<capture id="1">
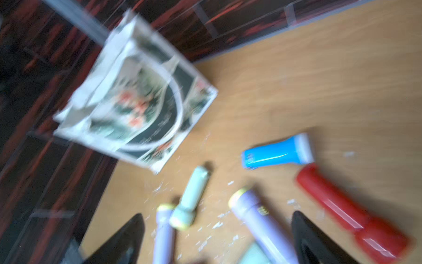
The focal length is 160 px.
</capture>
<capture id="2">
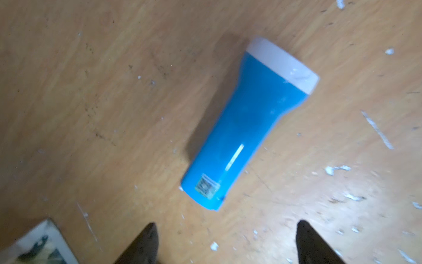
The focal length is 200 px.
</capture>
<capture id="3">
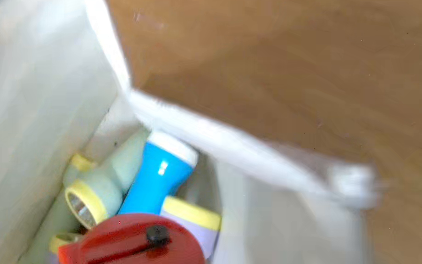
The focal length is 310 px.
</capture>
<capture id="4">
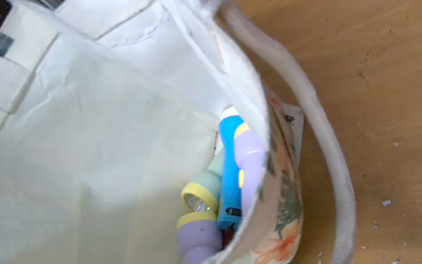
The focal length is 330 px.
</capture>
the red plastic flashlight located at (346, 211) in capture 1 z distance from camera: 8 inches
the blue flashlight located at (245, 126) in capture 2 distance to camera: 5 inches
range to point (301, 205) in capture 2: 6 inches
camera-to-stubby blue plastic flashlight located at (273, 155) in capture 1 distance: 11 inches
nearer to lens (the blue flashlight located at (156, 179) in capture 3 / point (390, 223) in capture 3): the blue flashlight located at (156, 179) in capture 3
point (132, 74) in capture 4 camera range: 13 inches
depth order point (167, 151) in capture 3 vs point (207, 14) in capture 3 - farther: point (207, 14) in capture 3
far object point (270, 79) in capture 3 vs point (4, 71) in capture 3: point (270, 79) in capture 3
